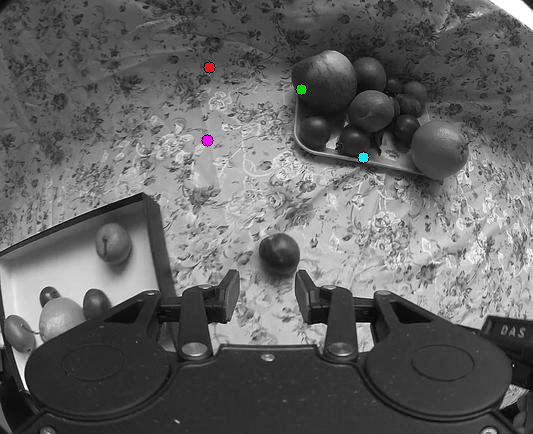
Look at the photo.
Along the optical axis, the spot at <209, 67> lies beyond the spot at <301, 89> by 3.7 cm.
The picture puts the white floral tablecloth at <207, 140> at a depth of 27.5 cm.
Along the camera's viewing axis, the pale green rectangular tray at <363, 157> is 26.4 cm out.
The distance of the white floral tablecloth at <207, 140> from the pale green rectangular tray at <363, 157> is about 18.2 cm.
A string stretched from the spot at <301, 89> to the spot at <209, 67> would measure 13.6 cm.
